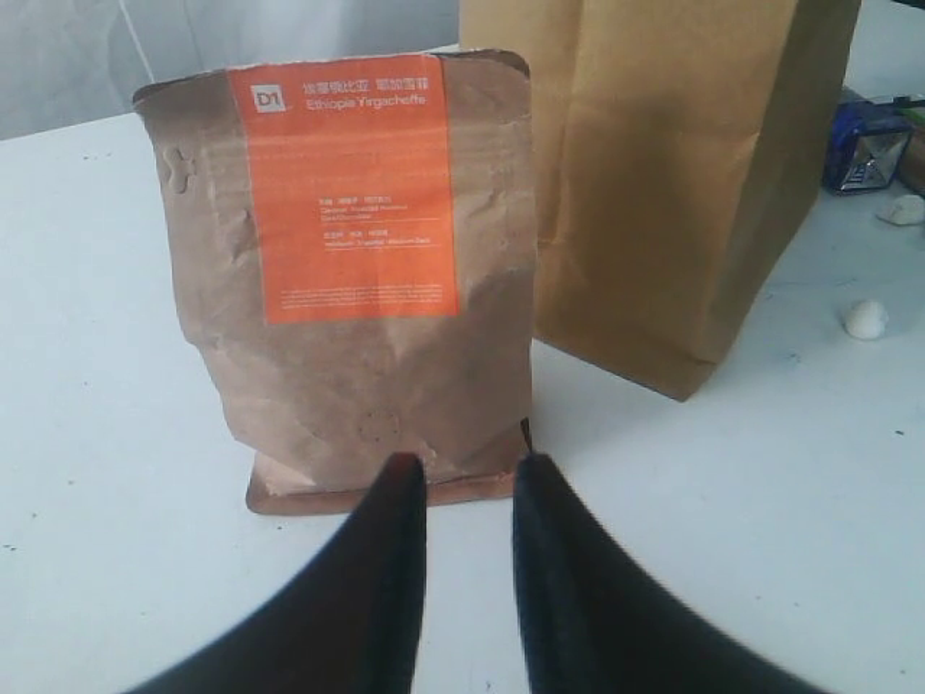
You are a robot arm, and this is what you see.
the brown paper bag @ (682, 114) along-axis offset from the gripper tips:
16.0 cm
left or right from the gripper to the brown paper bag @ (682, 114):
right
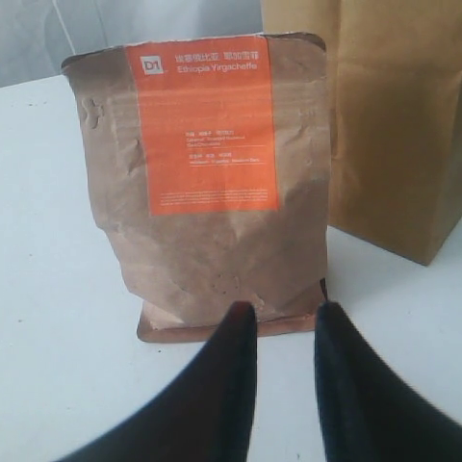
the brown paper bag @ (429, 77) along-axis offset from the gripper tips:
16.0 cm
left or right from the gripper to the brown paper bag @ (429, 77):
right
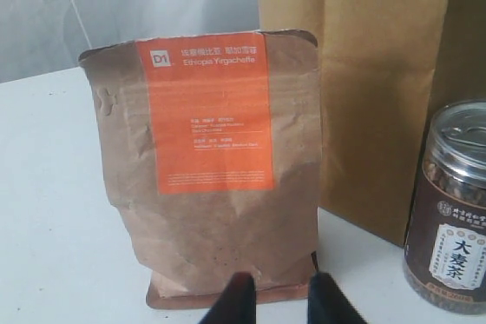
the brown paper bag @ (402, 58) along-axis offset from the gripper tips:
16.1 cm
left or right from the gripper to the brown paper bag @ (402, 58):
right
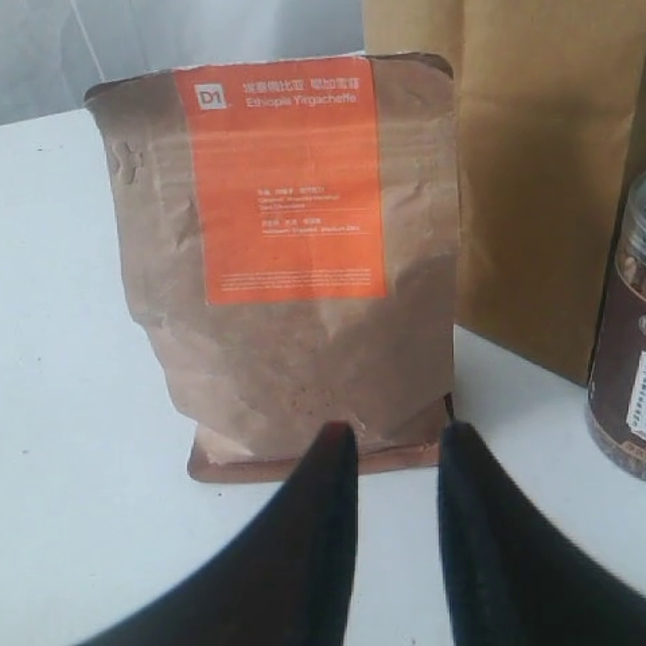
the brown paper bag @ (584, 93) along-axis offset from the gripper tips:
16.1 cm
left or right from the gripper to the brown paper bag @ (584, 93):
right
